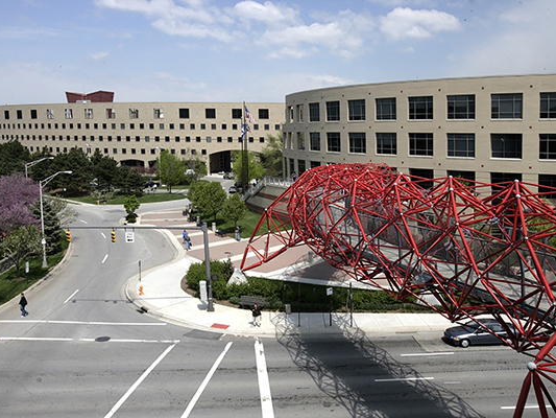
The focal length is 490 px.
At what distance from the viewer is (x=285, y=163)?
71372mm

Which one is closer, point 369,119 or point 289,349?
point 289,349

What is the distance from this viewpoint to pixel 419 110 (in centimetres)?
4759

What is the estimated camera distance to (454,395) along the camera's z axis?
20158 mm

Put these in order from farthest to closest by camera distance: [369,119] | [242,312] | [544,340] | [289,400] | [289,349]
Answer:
1. [369,119]
2. [242,312]
3. [289,349]
4. [289,400]
5. [544,340]

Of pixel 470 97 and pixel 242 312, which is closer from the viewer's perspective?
pixel 242 312

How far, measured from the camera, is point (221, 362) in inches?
960

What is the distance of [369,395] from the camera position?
66.5ft

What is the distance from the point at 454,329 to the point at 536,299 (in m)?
11.1

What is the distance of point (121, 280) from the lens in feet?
130

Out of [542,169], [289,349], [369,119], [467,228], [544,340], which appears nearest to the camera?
[544,340]

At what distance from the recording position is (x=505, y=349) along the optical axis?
83.1 ft

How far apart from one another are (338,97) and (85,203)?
155 ft

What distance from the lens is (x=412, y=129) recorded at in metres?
48.0

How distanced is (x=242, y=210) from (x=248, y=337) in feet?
82.1

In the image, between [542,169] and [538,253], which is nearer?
[538,253]

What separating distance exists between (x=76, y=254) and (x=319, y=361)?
108 feet

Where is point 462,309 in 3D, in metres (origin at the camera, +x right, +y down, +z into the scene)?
(5.85, 3.19, 15.51)

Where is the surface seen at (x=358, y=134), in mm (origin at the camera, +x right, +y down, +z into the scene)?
(8594, -7978, 52603)

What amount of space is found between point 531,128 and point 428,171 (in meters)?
10.0

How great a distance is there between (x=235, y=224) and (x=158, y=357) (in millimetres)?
30122

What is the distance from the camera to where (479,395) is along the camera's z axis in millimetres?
20131

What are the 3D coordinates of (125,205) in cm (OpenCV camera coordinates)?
(-1902, -46, 6225)
